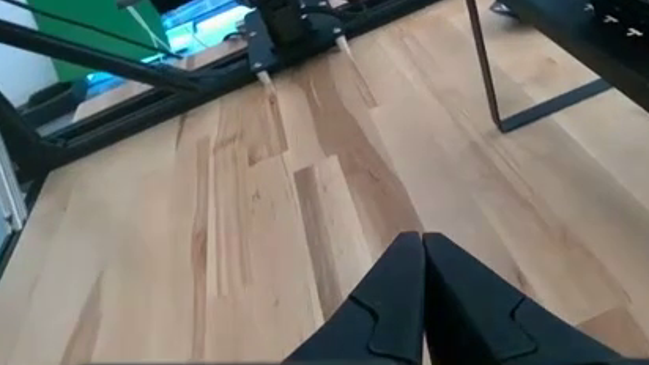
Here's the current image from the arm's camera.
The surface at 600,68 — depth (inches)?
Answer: 7.8in.
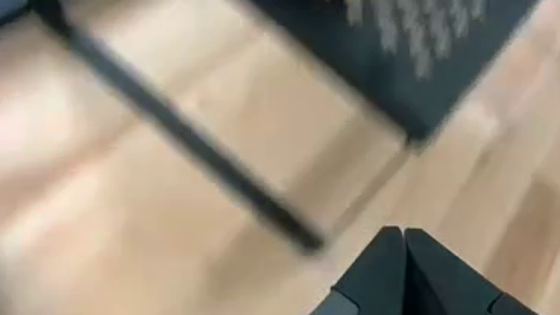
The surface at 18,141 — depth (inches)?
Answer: 11.4in.
